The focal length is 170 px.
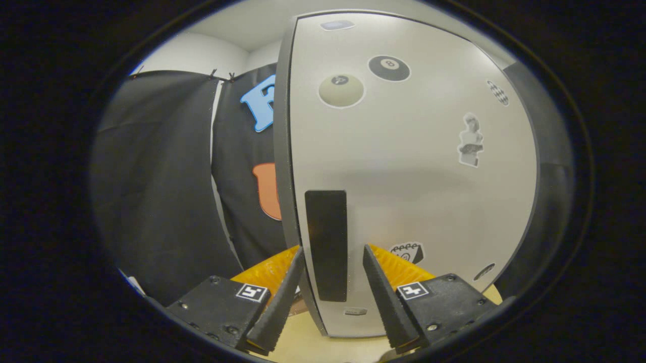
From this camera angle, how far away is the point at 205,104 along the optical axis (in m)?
0.685

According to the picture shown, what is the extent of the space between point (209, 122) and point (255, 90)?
1.165 ft

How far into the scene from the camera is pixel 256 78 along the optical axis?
2.456ft

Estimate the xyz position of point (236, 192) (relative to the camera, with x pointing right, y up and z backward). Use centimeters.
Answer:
(-48.2, -2.9, -78.3)

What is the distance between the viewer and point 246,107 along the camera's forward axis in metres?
0.775

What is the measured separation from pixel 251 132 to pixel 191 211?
0.586 metres

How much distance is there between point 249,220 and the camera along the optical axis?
2.556ft

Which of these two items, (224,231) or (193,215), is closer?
(193,215)

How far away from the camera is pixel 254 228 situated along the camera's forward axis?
77.6 centimetres

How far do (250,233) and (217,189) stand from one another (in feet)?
1.152

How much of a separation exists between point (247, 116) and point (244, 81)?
14.11 inches

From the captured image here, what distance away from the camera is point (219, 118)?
786mm

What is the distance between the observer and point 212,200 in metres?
0.755

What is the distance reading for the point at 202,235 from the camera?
0.669 meters

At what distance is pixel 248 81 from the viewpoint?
29.89 inches

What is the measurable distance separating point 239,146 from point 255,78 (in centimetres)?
54.3

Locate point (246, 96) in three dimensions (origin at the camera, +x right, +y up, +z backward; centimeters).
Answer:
(-49.5, 63.8, -76.7)

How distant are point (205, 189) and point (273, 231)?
467 millimetres

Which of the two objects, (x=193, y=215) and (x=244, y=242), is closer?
(x=193, y=215)

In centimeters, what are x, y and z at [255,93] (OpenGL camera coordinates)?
(-42.8, 64.6, -75.4)
